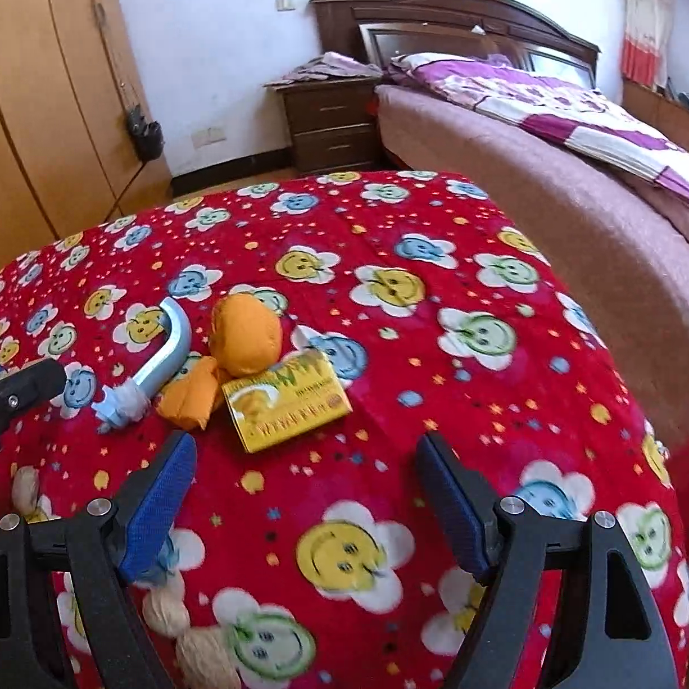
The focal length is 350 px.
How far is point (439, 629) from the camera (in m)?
0.075
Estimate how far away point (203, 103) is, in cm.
138.4
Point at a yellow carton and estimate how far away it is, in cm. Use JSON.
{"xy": [286, 403], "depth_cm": 12.3}
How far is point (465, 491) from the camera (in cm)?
7.8
